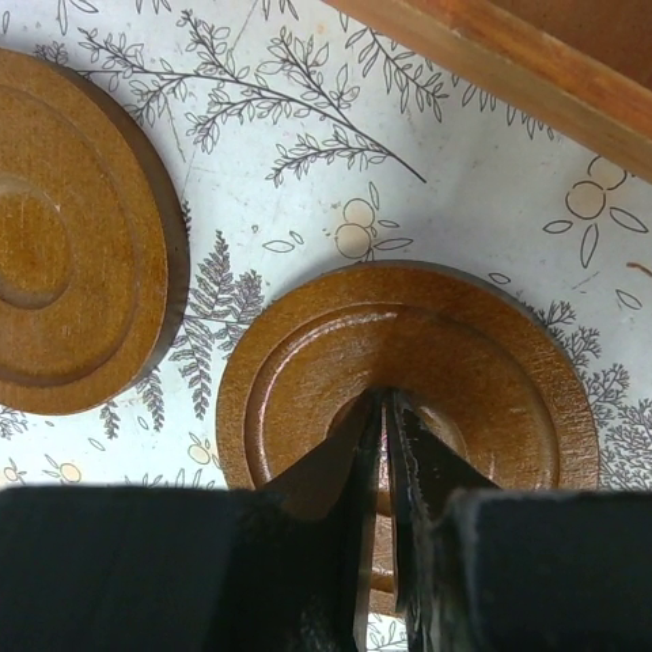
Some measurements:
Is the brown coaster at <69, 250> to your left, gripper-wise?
Yes
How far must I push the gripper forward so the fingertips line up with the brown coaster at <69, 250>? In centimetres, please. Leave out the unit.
4.0
